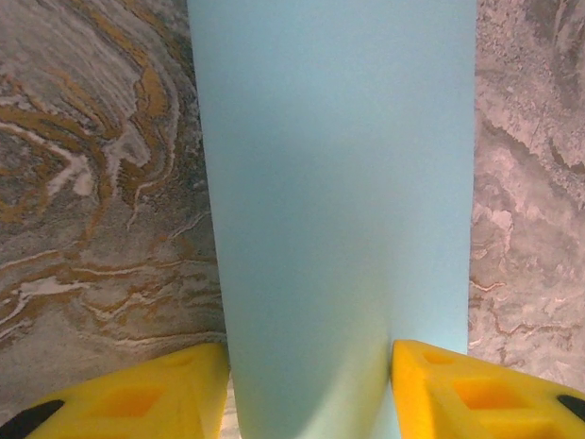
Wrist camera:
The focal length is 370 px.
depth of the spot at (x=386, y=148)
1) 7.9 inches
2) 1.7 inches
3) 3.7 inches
3)

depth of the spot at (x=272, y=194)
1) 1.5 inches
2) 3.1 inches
2)

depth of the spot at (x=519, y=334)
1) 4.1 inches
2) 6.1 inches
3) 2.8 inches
2)

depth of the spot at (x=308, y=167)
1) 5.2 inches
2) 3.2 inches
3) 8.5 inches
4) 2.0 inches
2)

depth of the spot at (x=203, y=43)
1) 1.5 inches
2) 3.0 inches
2)

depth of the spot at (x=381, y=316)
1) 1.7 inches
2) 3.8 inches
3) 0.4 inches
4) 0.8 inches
2)

